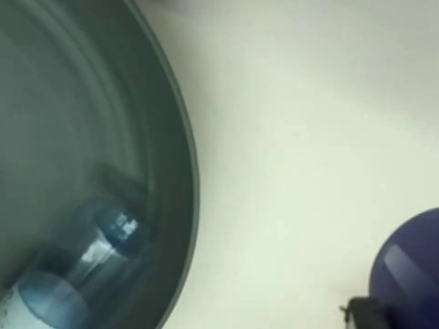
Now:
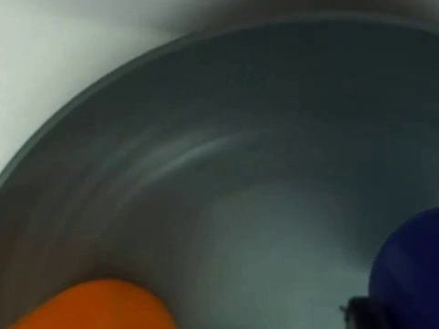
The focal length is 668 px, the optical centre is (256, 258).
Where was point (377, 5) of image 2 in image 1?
out of view
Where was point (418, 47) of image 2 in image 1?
out of view
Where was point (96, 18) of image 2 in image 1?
out of view
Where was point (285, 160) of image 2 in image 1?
out of view
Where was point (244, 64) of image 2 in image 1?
out of view
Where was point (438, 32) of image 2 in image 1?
out of view
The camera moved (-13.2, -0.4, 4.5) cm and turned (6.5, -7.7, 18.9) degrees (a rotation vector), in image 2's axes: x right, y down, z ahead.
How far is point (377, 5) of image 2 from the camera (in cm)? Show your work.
In image 1: out of view, so can't triangulate
Estimated depth ~ 22.4 cm
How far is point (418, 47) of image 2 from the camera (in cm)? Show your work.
In image 1: out of view, so can't triangulate
Estimated depth ~ 19.7 cm
